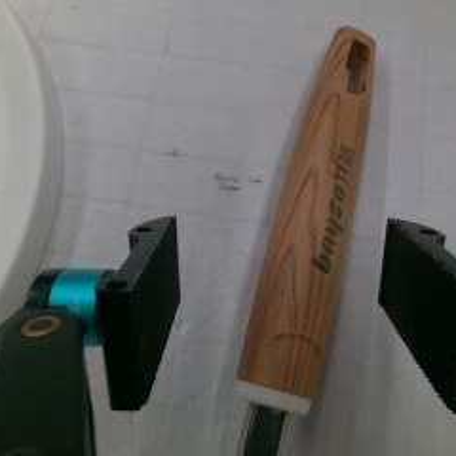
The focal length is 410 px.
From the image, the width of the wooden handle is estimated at 2.0 cm.
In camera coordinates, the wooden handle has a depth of 10.3 cm.
